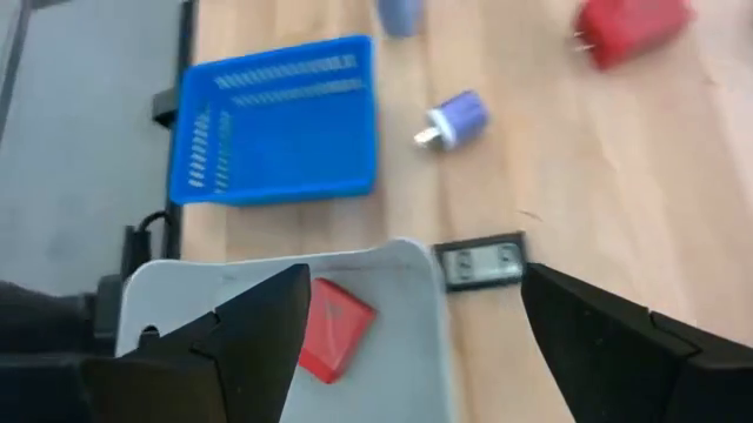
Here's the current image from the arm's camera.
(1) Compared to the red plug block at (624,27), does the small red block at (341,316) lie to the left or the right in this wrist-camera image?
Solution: left
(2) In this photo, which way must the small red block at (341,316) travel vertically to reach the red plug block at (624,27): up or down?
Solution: up
